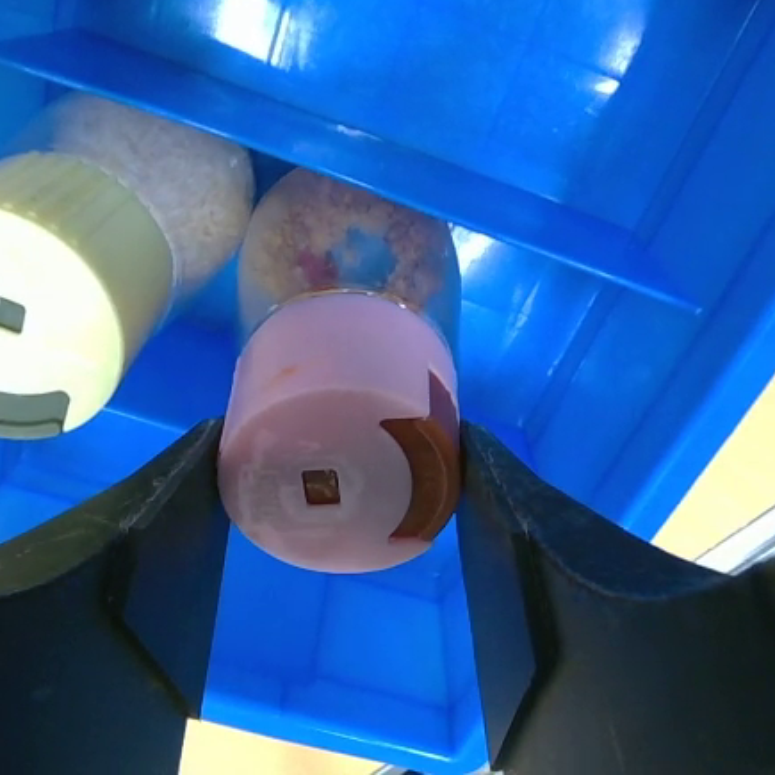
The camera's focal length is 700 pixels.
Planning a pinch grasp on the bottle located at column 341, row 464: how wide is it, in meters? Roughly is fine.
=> About 0.04 m.
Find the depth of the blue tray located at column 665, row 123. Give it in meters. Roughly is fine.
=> About 0.21 m.
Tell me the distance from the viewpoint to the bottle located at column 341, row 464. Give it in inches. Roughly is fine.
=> About 5 in.
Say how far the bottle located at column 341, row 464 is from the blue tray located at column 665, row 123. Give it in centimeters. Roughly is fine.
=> About 15 cm.
